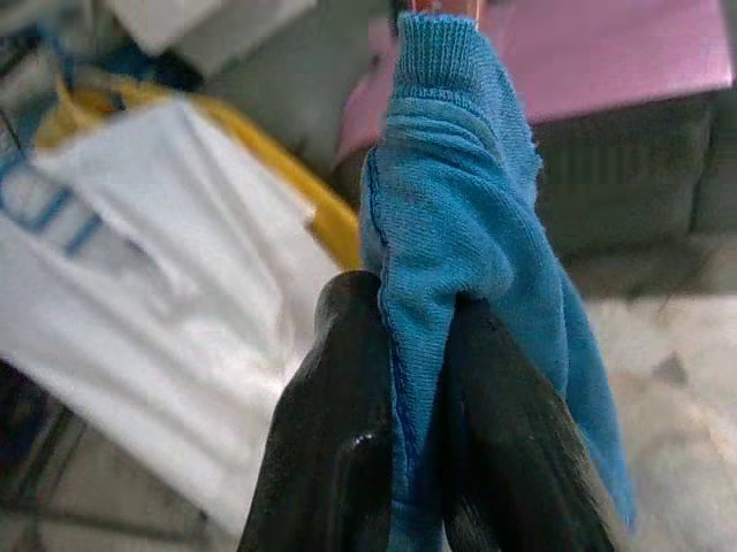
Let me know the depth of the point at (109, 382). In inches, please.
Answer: 25.9 in.
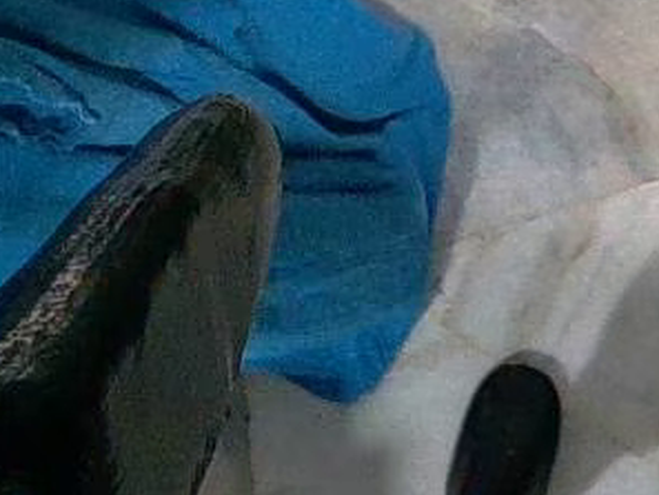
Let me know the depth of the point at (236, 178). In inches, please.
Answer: 3.5 in.
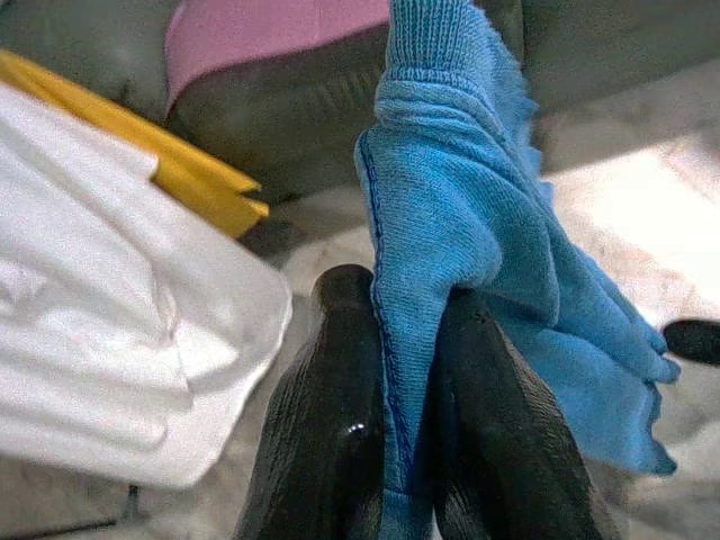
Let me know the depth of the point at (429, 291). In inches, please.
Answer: 2.9 in.
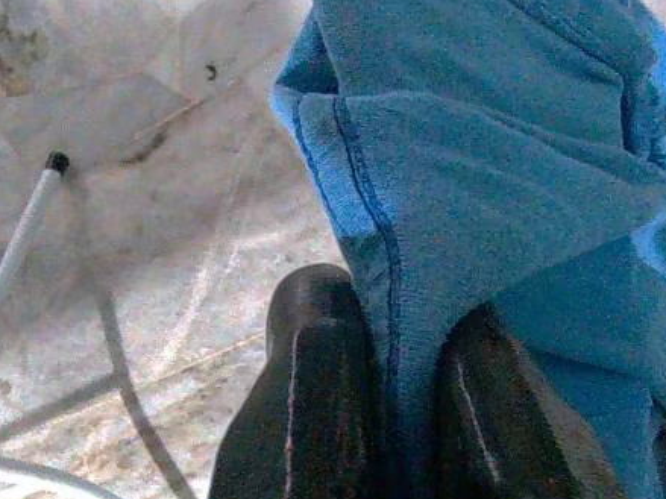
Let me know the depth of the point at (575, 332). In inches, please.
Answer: 4.2 in.
